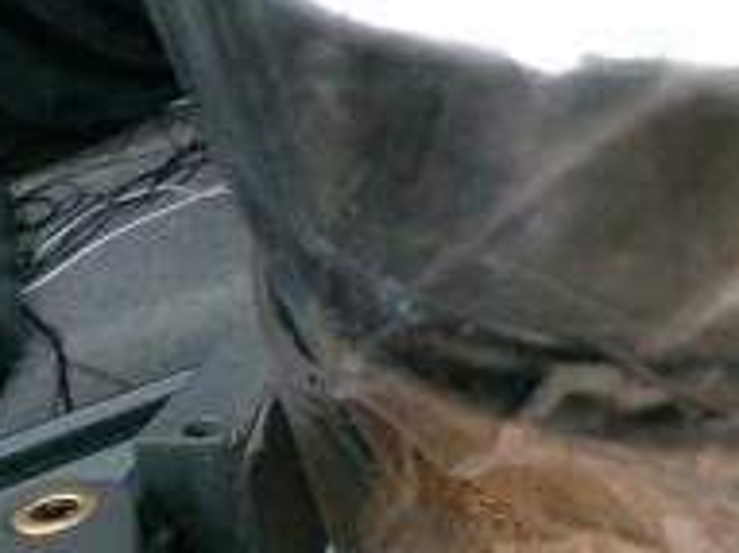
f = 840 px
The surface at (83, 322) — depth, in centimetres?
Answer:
About 177.2 centimetres
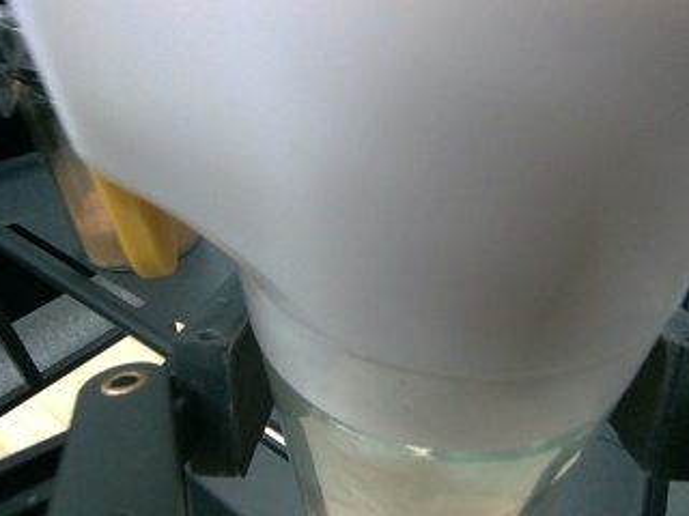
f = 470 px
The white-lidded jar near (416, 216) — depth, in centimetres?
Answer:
About 4.4 centimetres
